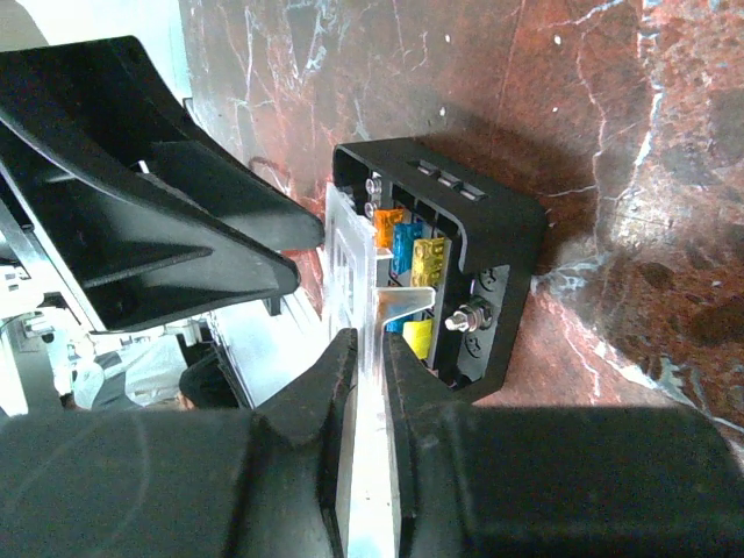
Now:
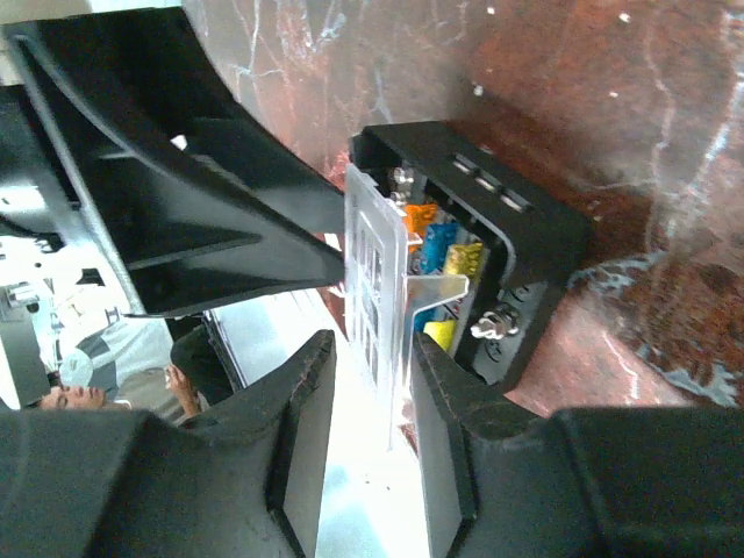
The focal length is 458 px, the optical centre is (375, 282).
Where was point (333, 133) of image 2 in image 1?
[320, 157]
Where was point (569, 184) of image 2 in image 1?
[525, 194]
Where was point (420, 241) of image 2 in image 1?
[390, 254]
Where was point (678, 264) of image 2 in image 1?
[622, 264]
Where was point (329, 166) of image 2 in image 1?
[319, 189]
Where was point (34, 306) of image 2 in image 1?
[49, 336]
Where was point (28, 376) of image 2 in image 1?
[43, 405]
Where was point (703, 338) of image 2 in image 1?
[651, 333]
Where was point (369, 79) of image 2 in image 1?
[349, 105]
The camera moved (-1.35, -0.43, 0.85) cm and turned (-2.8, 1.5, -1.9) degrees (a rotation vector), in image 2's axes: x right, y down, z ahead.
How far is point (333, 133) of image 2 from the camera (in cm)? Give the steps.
In image 1: (320, 157)
Lens distortion: small
Without the rotation = (320, 157) rotated by (2.8, -1.5, 1.9) degrees = (312, 130)
Disparity in x = 312 - 333 = -21 px
Pixels from centre = 312 - 375 = -63 px
Depth = (focal length * move right - pixels from centre * move ahead) / disparity = (458 * (-1.35) - (-63) * 0.85) / (-21) = (-618.3 - (-53.55)) / (-21) = -564.75 / (-21) = 26.9 cm
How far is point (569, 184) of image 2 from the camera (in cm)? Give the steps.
In image 1: (525, 194)
Lens distortion: small
Without the rotation = (525, 194) rotated by (2.8, -1.5, 1.9) degrees = (517, 176)
Disparity in x = 517 - 569 = -52 px
Pixels from centre = 517 - 375 = 142 px
Depth = (focal length * move right - pixels from centre * move ahead) / disparity = (458 * (-1.35) - 142 * 0.85) / (-52) = (-618.3 - 120.7) / (-52) = -739 / (-52) = 14.2 cm
